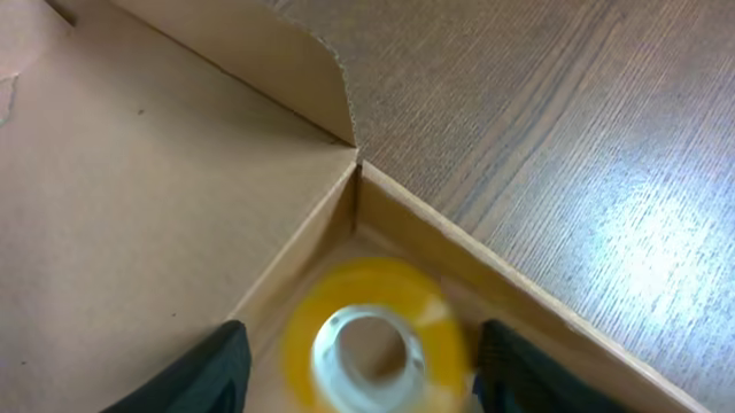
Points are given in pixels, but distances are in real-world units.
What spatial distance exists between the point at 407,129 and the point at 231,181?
13.1cm

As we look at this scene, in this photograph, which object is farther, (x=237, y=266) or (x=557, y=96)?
(x=557, y=96)

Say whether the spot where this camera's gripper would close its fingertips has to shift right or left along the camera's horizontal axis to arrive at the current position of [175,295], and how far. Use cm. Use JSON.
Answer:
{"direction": "left", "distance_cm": 5.0}

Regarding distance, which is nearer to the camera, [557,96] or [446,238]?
[446,238]

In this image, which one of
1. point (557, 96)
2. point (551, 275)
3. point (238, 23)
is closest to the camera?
point (238, 23)

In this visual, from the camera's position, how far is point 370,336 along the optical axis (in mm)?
189

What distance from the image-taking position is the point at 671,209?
0.699 feet

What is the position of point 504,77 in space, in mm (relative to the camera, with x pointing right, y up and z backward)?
(83, 80, -227)

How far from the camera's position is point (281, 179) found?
105 millimetres

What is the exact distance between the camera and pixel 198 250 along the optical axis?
0.101 meters

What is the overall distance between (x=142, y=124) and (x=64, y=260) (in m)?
0.047

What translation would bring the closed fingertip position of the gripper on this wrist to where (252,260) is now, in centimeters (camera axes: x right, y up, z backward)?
(-3.0, 2.0, -0.4)

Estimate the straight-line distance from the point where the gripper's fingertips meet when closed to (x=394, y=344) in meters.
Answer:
0.101

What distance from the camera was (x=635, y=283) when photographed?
0.664 feet

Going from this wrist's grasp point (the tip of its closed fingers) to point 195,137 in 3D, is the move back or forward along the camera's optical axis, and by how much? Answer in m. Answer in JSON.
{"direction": "forward", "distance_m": 0.019}

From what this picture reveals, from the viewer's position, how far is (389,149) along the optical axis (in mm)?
213

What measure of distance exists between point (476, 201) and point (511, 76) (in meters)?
0.084

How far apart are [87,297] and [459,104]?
198 mm

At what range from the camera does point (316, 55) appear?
85 mm

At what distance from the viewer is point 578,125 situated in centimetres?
22.2

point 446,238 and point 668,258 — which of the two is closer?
point 446,238

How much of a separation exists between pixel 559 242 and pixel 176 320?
0.626ft

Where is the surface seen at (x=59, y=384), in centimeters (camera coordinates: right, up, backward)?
(-7.8, -4.5, -9.3)

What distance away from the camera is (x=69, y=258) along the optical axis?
106mm

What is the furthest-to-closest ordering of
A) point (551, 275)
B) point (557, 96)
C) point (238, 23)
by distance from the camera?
1. point (557, 96)
2. point (551, 275)
3. point (238, 23)

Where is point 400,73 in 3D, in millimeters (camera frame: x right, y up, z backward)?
(19, 81, -224)
